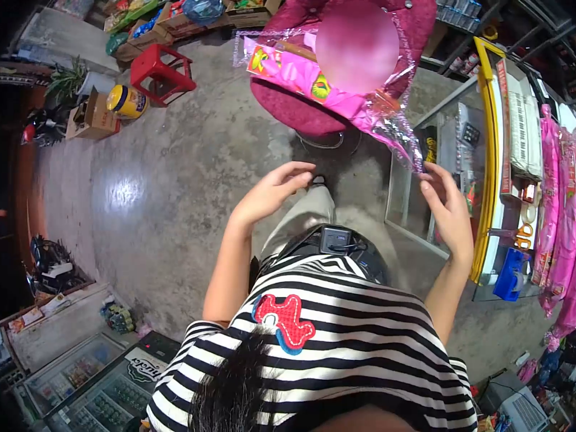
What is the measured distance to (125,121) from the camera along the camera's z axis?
163.0 centimetres

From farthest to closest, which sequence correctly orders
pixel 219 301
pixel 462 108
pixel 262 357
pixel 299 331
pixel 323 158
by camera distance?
1. pixel 323 158
2. pixel 462 108
3. pixel 219 301
4. pixel 299 331
5. pixel 262 357

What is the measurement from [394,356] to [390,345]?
1.3 cm

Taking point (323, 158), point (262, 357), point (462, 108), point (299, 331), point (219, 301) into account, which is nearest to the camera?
point (262, 357)

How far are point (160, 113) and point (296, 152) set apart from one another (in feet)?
4.116

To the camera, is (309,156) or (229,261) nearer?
(229,261)

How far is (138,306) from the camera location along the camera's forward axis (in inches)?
74.34

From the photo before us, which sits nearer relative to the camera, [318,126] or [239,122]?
[318,126]

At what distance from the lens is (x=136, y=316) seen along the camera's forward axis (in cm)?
198.3

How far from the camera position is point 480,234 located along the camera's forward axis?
0.325 m

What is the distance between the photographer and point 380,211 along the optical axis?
129.2 cm

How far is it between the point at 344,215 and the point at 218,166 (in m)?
0.923

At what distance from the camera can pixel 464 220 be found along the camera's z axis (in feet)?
0.826

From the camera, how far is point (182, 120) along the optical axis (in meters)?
1.484

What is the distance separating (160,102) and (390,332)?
6.771 feet

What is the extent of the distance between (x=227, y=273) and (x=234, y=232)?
6.5 cm

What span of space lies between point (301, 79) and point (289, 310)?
0.492m

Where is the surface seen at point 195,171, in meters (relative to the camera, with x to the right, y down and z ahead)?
(-0.690, -0.331, 1.528)

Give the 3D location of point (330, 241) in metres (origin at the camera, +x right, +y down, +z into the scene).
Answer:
(0.073, 0.043, 0.378)

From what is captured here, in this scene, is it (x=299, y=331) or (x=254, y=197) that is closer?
(x=299, y=331)

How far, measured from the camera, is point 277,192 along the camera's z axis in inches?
13.07

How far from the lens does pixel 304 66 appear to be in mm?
442

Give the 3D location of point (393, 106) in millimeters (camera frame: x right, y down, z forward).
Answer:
(248, -264, 438)
